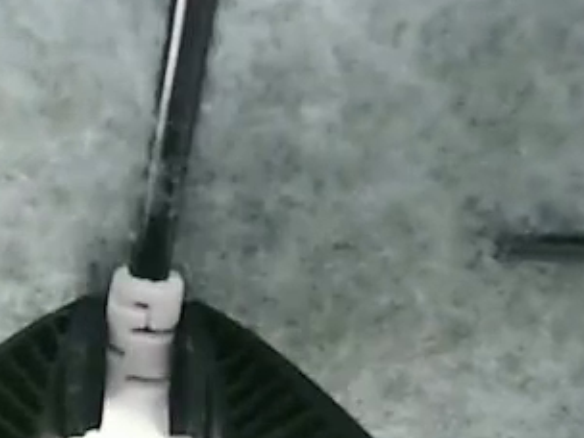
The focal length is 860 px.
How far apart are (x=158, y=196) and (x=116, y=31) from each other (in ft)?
0.07

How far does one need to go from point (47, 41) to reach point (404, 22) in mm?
43

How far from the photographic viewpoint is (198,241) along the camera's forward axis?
0.12 m

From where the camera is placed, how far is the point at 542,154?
0.372 ft

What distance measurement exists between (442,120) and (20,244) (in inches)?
2.27

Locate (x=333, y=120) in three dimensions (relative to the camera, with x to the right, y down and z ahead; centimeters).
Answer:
(0.5, -1.2, 10.9)

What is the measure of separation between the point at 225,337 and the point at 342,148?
2.9 cm

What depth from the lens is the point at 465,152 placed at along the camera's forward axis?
11.3 cm

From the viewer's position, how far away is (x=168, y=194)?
4.36 inches

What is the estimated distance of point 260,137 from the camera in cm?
10.9

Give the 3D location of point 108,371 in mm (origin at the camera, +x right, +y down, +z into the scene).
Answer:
(-25, 21, 117)

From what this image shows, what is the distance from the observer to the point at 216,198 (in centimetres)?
11.3

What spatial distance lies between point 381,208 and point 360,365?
0.03 m

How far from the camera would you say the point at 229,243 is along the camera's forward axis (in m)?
0.12

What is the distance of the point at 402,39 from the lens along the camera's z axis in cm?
10.5

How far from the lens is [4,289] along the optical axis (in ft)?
0.38

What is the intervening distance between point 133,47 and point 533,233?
0.190ft

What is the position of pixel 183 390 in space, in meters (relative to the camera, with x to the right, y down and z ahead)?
(-0.014, 0.022, 0.109)
